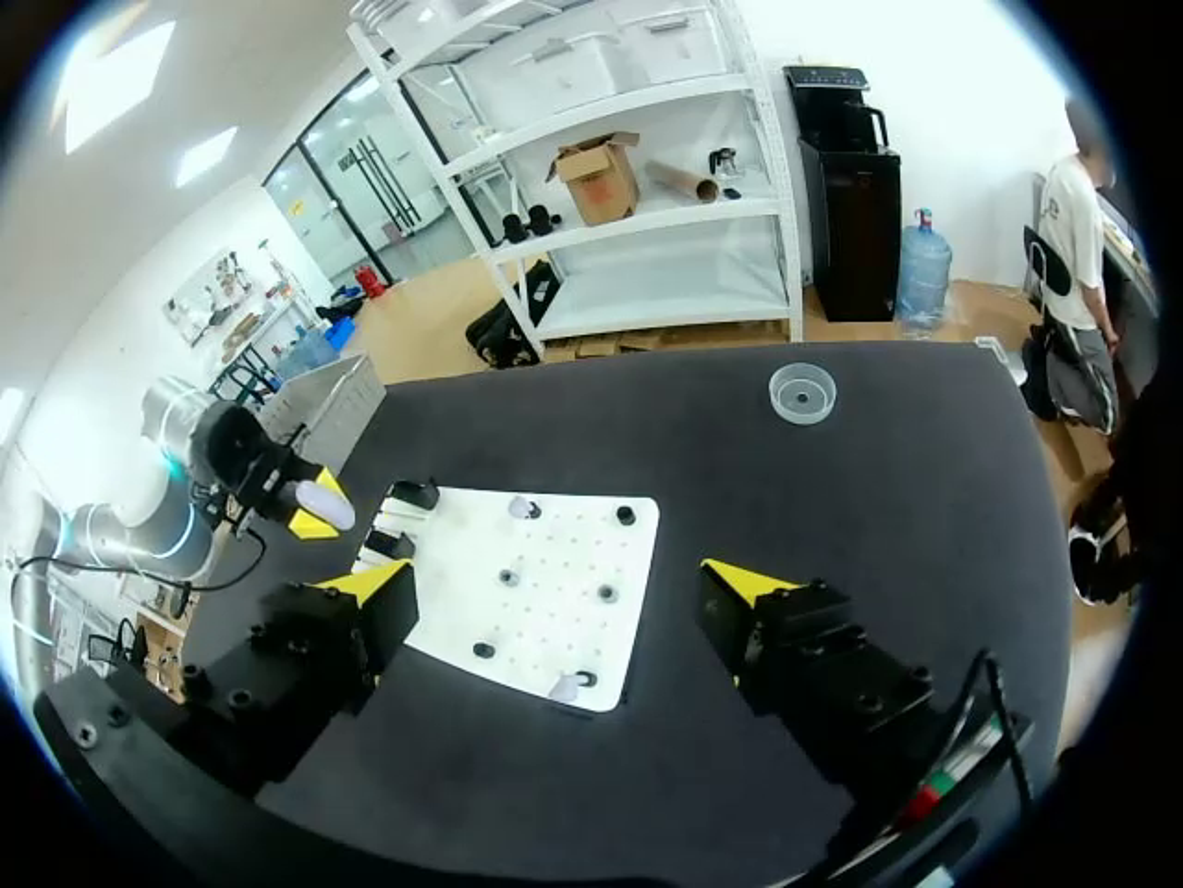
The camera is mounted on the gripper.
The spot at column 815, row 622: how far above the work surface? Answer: 0.177 meters
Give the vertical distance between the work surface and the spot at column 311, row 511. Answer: 0.113 meters
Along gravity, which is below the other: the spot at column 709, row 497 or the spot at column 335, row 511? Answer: the spot at column 709, row 497
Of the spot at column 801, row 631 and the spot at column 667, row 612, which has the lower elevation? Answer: the spot at column 667, row 612
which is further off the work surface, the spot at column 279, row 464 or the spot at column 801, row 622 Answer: the spot at column 801, row 622
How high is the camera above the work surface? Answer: 0.260 meters
